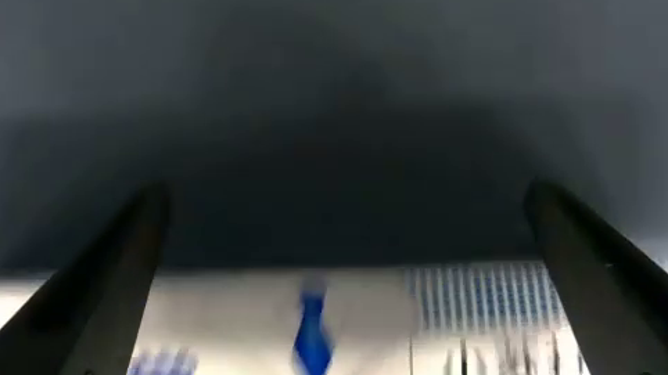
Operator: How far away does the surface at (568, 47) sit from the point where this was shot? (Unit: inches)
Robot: 6.7 inches
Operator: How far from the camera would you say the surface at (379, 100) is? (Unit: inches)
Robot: 6.4 inches
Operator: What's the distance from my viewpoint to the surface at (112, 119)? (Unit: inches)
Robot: 6.1 inches
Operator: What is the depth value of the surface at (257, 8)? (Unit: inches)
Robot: 6.3 inches
